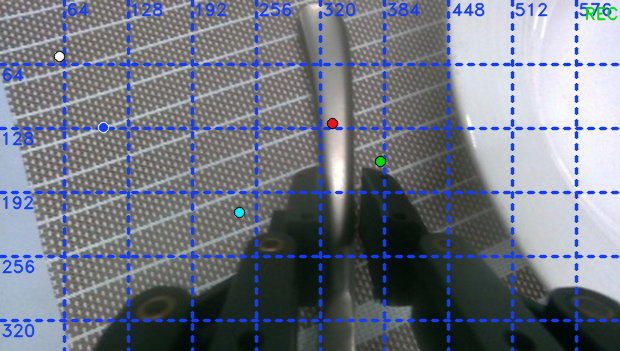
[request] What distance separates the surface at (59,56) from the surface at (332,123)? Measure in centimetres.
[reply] 10.1
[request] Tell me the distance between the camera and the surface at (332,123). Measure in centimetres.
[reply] 10.3
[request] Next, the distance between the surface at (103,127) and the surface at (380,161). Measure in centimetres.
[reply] 9.9
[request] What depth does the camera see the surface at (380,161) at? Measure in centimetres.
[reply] 11.5
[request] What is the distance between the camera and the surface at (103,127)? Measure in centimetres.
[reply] 11.0
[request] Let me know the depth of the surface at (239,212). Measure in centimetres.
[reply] 10.9
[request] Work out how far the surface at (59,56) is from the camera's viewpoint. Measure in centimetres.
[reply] 11.3
